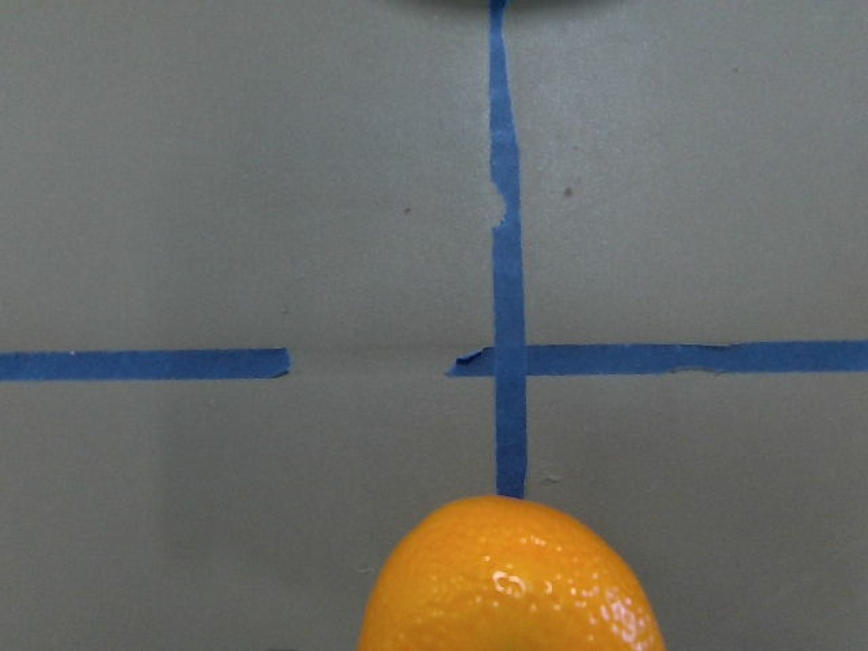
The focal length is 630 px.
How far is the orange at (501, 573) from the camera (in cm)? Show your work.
Real size: about 6.2 cm
Edges: (381, 573), (632, 573)
Apparent size = 632 - 381 = 251 px
Depth = focal length * real size / apparent size = 630 * 6.2 / 251 = 15.6 cm
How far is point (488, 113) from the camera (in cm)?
22.1
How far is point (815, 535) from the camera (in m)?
0.187
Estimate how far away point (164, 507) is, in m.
0.201
